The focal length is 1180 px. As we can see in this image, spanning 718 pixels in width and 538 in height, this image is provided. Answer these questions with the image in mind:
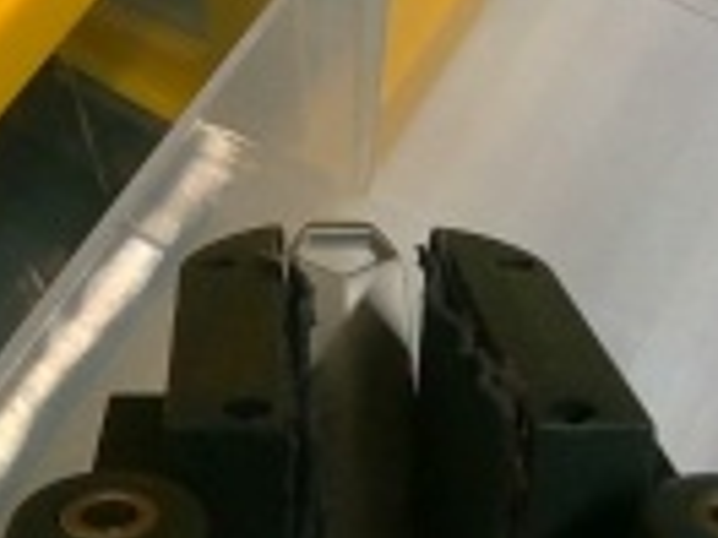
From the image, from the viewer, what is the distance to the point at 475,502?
0.273 ft

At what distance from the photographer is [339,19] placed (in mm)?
150

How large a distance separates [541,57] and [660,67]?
113 millimetres

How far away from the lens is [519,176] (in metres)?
0.238

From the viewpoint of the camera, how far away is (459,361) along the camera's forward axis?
3.52 inches

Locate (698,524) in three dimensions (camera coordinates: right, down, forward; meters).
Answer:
(0.020, 0.016, 0.073)

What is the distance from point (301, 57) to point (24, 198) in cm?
10.4

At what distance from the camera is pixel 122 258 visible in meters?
0.123

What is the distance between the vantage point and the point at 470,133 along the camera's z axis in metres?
0.242

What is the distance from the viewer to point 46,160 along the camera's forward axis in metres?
0.230

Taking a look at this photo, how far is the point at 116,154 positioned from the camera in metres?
0.219

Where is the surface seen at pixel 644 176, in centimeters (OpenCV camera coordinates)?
(5.5, -1.8, 23.9)

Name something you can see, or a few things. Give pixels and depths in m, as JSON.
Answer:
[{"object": "drawer", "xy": [611, 154], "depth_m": 0.241}]
